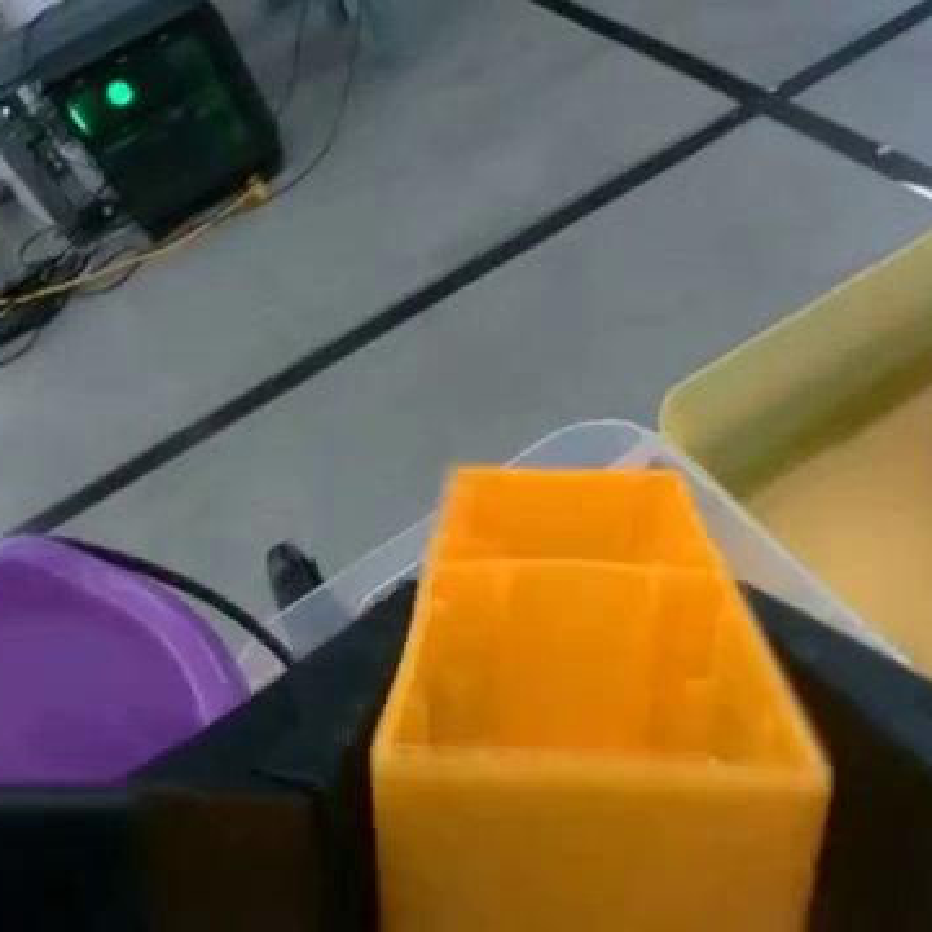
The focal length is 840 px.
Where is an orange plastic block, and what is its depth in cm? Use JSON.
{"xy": [622, 850], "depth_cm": 6.4}
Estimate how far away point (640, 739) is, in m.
0.10
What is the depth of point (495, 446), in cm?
157.7
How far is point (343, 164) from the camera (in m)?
2.43
